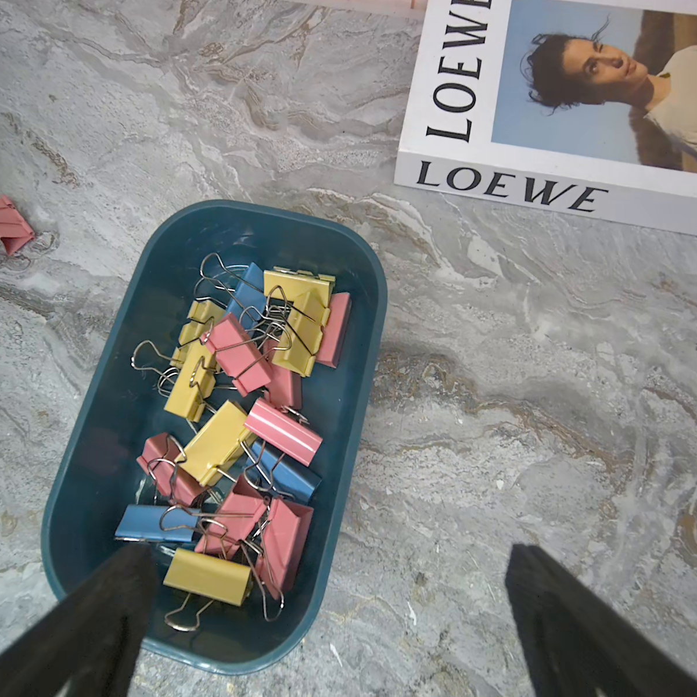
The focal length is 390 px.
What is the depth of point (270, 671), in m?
0.25
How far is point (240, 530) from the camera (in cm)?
25.3
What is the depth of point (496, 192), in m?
0.31
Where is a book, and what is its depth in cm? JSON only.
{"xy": [583, 122], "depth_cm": 29.1}
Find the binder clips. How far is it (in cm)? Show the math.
Pixel: (232, 416)
Endpoints: (201, 428), (236, 459)
Size in the image = sqrt((236 - 201)^2 + (459 - 428)^2) = 47 px
True size: about 3.0 cm
Distance = focal length * true size / size in the image = 390 * 3.0 / 47 = 24.9 cm
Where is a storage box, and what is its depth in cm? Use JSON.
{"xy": [107, 434], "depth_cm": 25.2}
